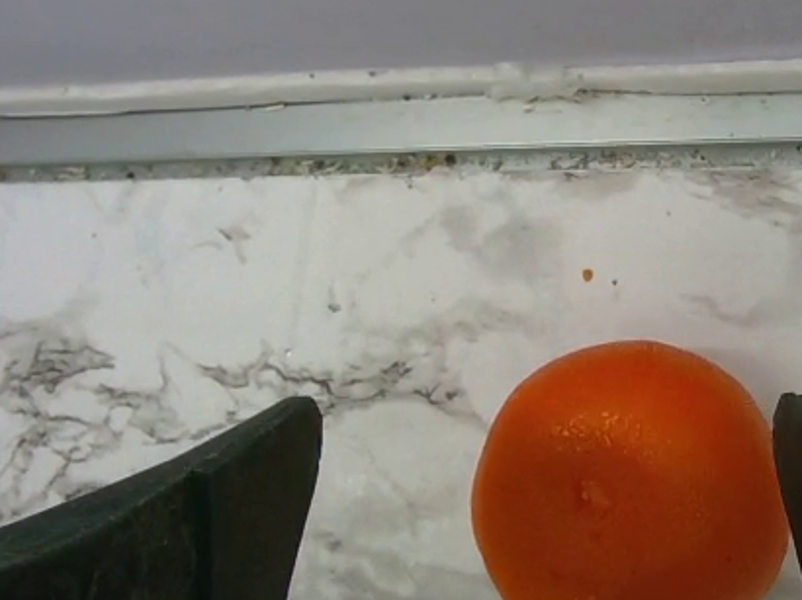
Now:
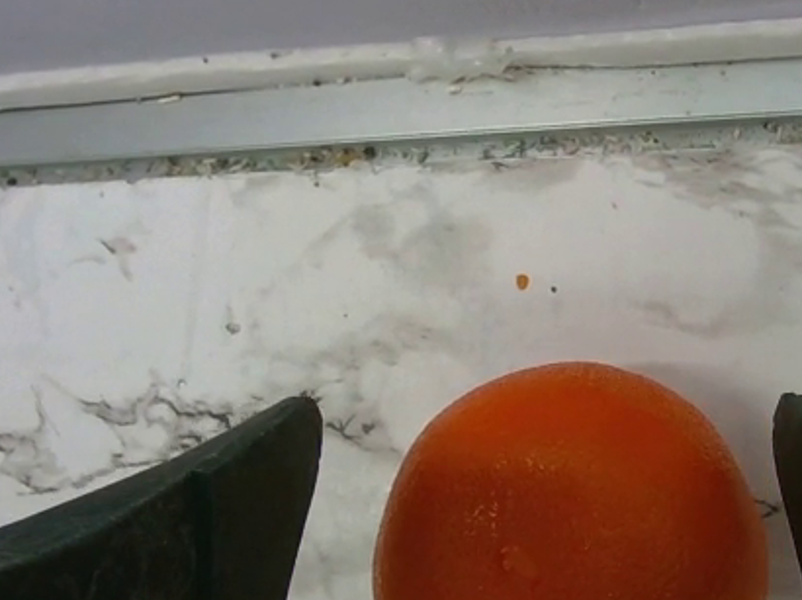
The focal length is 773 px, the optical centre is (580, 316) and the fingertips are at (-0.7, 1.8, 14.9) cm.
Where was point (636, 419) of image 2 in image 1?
[682, 393]
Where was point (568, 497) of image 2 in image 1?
[626, 454]
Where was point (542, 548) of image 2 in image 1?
[605, 494]
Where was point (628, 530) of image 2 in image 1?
[676, 481]
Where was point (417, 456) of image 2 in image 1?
[504, 416]
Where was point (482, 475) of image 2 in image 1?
[554, 435]
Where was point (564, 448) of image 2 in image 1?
[621, 416]
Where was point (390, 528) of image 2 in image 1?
[488, 468]
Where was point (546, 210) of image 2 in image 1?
[609, 214]
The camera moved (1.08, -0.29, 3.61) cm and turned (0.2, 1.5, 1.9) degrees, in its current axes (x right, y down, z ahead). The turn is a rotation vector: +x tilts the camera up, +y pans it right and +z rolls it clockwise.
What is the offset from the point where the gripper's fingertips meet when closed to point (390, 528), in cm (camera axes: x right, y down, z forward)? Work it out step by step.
Same point in image 1: (488, 468)
Lens distortion: small
Without the rotation = (488, 468) rotated by (-0.2, -1.5, -1.9) degrees = (473, 475)
Disparity in x = 473 - 390 = 83 px
Pixels from centre = 473 - 580 = -107 px
Depth = (focal length * move right - pixels from centre * move ahead) / disparity = (773 * 1.08 - (-107) * 3.61) / 83 = (834.84 - (-386.27)) / 83 = 1221.11 / 83 = 14.7 cm
Right of the camera = (x - centre x) * depth / focal length = (390 - 580) * 14.7 / 773 = -3.6 cm
Down from the camera = (y - centre y) * depth / focal length = (528 - 316) * 14.7 / 773 = 4.0 cm
Offset = (right, down, depth) - fingertips = (-3.6, 4.0, 14.7) - (-0.7, 1.8, 14.9) = (-2.9, 2.2, -0.2) cm
Would the fingertips close on that exact spot? maybe
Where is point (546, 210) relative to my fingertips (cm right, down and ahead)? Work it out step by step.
Same point in image 1: (609, 214)
Lens distortion: small
Without the rotation = (609, 214) rotated by (-0.2, -1.5, -1.9) degrees = (585, 216)
Disparity in x = 585 - 546 = 39 px
Pixels from centre = 585 - 580 = 5 px
Depth = (focal length * move right - pixels from centre * move ahead) / disparity = (773 * 1.08 - 5 * 3.61) / 39 = (834.84 - 18.05) / 39 = 816.79 / 39 = 20.9 cm
Right of the camera = (x - centre x) * depth / focal length = (546 - 580) * 20.9 / 773 = -0.9 cm
Down from the camera = (y - centre y) * depth / focal length = (210 - 316) * 20.9 / 773 = -2.9 cm
Offset = (right, down, depth) - fingertips = (-0.9, -2.9, 20.9) - (-0.7, 1.8, 14.9) = (-0.2, -4.7, 6.0) cm
Would the fingertips close on that exact spot? no
